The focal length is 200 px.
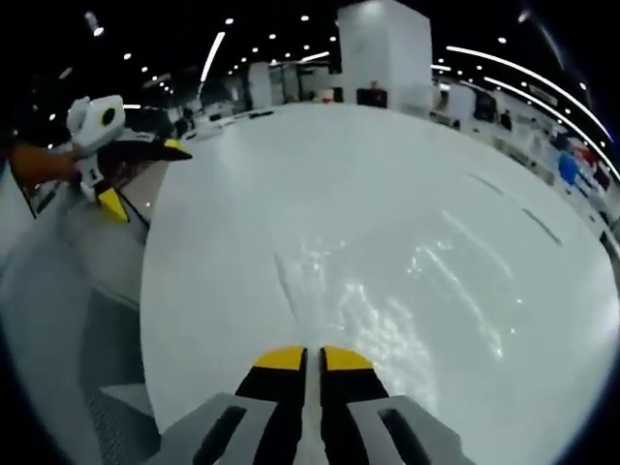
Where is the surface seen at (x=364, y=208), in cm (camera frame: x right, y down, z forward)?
(6.3, -4.4, 23.1)

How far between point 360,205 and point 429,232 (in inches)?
3.41

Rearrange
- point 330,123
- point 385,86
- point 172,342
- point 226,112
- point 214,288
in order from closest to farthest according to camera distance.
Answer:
point 172,342, point 214,288, point 330,123, point 385,86, point 226,112

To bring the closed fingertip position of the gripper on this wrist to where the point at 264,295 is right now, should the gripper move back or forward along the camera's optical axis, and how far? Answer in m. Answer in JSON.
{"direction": "forward", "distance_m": 0.029}

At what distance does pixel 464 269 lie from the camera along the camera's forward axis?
0.16 metres

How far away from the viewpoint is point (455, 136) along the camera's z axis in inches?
23.47

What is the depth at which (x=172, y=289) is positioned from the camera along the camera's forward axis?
16.3cm

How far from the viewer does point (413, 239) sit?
19.1 cm

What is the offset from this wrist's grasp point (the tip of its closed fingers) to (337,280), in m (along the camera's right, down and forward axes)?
(0.010, -0.028, 0.036)

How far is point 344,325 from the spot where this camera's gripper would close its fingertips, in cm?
1.5

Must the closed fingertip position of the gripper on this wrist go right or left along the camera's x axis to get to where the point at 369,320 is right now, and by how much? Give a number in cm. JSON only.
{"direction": "right", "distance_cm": 3.1}

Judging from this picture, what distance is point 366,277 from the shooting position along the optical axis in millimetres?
163

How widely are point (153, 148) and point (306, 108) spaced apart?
3.517 ft

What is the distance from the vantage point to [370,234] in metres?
0.20

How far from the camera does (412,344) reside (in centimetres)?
11.8

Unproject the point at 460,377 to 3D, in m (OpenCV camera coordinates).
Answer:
(0.105, 0.092, 0.092)

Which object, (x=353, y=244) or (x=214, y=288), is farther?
(x=353, y=244)

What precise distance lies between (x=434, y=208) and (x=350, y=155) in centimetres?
20.2

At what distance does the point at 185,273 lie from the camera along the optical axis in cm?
17.6

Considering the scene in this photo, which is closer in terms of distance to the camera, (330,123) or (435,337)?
(435,337)

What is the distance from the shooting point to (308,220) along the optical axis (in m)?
0.22

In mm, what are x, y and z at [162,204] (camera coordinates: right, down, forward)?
(-263, -74, 289)

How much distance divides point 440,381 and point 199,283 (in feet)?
0.69

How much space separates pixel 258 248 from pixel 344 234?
86 mm

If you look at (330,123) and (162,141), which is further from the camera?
(330,123)

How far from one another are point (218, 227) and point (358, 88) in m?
2.85

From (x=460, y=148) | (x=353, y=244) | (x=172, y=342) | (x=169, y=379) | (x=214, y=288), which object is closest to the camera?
(x=169, y=379)
